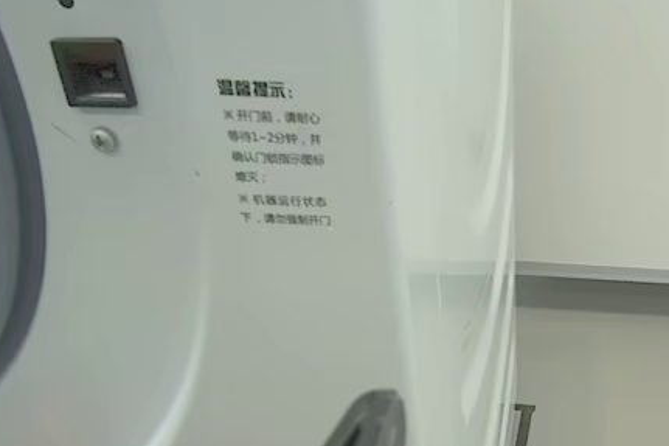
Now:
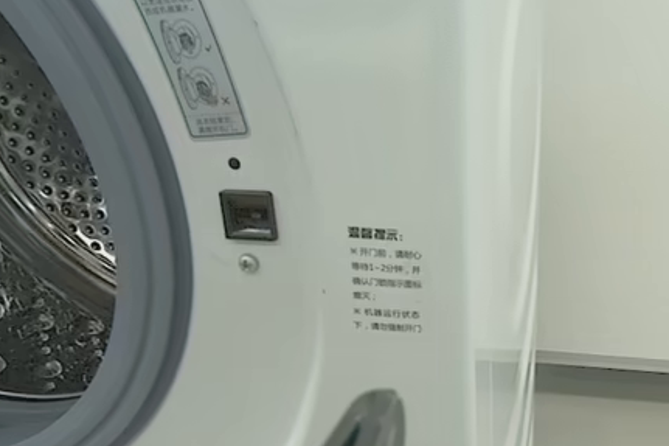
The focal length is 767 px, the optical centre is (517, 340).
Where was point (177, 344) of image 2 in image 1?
[36, 250]
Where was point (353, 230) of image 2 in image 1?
[224, 85]
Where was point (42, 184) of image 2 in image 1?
out of view
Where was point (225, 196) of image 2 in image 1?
[61, 47]
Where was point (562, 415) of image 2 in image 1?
[546, 331]
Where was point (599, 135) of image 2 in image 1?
[583, 17]
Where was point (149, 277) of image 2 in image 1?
out of view
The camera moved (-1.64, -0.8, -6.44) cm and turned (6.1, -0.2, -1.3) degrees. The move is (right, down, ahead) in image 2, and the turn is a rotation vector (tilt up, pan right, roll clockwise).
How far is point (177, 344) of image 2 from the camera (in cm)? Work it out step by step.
Same point in image 1: (36, 250)
Lens distortion: small
With the camera's turn undone = (36, 250) rotated by (-6.1, 0.2, 1.3) degrees = (45, 321)
Parallax in x = 45 - 177 = -132 px
Pixels from centre = 45 - 517 = -472 px
Depth = (focal length * move right - pixels from centre * move ahead) / parallax = (767 * (-1.64) - (-472) * (-6.44)) / (-132) = (-1257.88 - 3039.68) / (-132) = -4297.56 / (-132) = 32.6 cm
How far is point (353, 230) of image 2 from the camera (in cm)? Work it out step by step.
Same point in image 1: (224, 85)
Lens distortion: small
With the camera's turn undone = (224, 85) rotated by (-6.1, 0.2, 1.3) degrees = (240, 167)
Parallax in x = 240 - 353 = -113 px
Pixels from centre = 240 - 517 = -277 px
Depth = (focal length * move right - pixels from centre * move ahead) / parallax = (767 * (-1.64) - (-277) * (-6.44)) / (-113) = (-1257.88 - 1783.88) / (-113) = -3041.76 / (-113) = 26.9 cm
